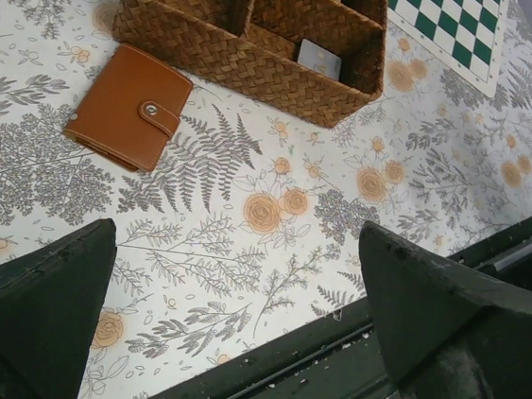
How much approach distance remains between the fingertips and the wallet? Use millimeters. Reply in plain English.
The wallet: 179 mm.
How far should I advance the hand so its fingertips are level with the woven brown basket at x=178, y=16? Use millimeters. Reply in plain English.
237 mm along the approach axis.
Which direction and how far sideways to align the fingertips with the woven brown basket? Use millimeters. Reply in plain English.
Just about 50 mm to the left.
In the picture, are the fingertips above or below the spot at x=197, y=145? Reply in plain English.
The fingertips appear below the spot at x=197, y=145 in the picture.
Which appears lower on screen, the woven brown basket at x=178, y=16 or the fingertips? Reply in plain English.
The fingertips are lower in the photo.
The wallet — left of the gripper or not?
Yes
